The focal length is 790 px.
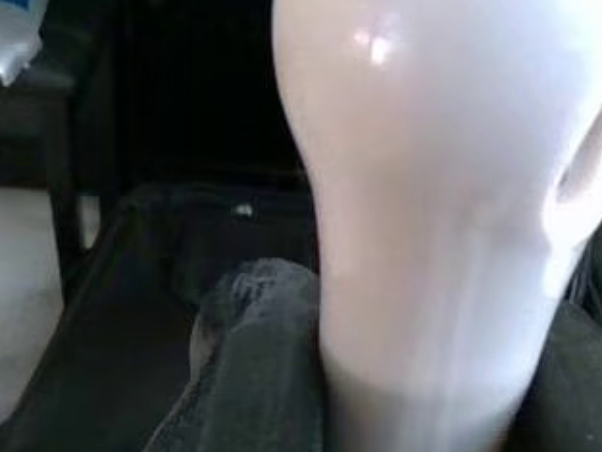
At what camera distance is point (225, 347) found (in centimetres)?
7.4

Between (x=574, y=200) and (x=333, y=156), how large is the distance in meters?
0.019

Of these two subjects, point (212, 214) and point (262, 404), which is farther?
point (212, 214)

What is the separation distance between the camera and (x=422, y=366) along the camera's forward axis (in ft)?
0.220

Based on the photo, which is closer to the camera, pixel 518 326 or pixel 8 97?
pixel 518 326

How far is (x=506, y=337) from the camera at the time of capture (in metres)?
0.066

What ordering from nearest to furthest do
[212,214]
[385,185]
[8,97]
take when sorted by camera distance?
[385,185] < [8,97] < [212,214]

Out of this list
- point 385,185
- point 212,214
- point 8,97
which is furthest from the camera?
point 212,214

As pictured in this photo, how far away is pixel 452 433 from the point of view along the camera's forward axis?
0.072 m

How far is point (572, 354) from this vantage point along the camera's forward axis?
2.83 inches

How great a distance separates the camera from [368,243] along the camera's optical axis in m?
0.063

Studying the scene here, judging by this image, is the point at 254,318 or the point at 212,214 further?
the point at 212,214

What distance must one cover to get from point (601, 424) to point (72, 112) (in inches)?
34.27

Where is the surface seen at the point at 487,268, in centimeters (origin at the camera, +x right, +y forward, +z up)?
(1.5, 6.1, -0.3)

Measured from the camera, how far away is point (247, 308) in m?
0.080

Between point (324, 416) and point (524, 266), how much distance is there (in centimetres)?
2.8

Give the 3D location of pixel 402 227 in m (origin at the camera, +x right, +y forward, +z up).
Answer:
(0.008, 0.060, 0.000)

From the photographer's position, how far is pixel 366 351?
69mm

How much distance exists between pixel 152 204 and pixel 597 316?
562mm

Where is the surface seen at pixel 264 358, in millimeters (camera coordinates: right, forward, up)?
(-3, 72, -12)

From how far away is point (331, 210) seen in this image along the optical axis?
0.064 metres
